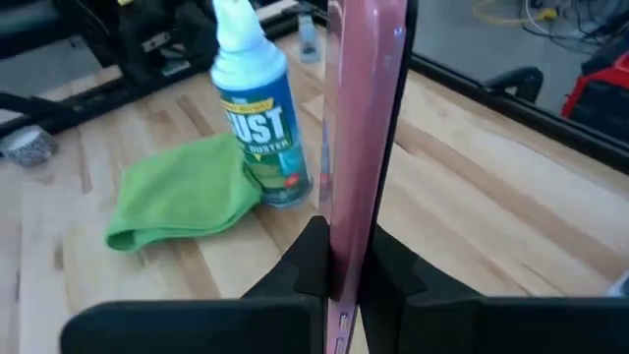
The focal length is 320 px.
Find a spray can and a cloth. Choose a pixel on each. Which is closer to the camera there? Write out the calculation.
Spray can: at (250, 68), depth: about 24.5 cm
Cloth: at (191, 191), depth: about 37.2 cm
Depths: 24.5 < 37.2
Closer to the camera: spray can
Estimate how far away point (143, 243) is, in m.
0.334
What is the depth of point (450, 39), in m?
2.325
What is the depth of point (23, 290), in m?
0.339
